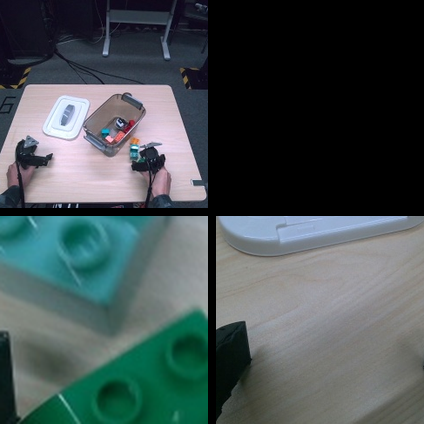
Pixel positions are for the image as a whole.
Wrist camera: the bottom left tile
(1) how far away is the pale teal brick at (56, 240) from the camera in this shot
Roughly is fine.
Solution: Roughly 0.08 meters from the viewpoint.
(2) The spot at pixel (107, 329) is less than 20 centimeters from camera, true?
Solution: Yep.
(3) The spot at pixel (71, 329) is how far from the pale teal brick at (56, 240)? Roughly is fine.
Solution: Straight line: 0.03 meters.
